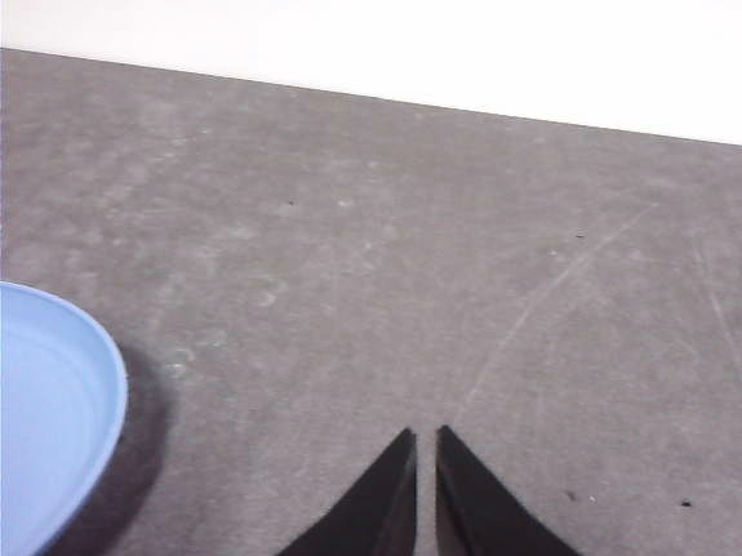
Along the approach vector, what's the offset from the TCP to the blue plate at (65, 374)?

about 5.0 inches

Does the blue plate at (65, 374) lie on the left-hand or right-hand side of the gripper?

left

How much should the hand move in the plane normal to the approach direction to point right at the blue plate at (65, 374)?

left: 6.3 inches, down: 2.0 inches

